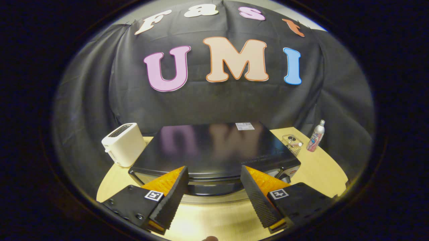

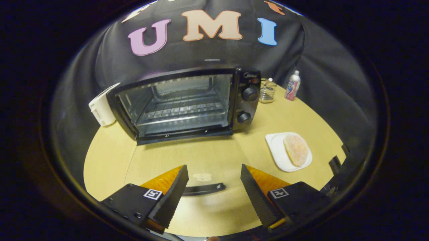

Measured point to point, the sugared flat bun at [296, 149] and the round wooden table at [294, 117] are 21.1 cm apart.
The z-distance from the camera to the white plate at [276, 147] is 26.3 cm.
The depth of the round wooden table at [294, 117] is 38.2 cm.
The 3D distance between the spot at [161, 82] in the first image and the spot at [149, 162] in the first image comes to 52.1 cm.
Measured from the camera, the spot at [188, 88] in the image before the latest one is 54.6 cm away.
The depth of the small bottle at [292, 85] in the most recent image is 44.2 cm.
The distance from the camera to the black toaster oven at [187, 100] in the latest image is 35.7 cm.
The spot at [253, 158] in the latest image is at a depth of 25.2 cm.
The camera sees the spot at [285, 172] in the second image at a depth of 20.8 cm.
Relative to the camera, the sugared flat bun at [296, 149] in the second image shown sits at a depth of 24.3 cm.
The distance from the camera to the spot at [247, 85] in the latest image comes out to 20.6 cm.
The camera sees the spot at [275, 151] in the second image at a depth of 25.2 cm.
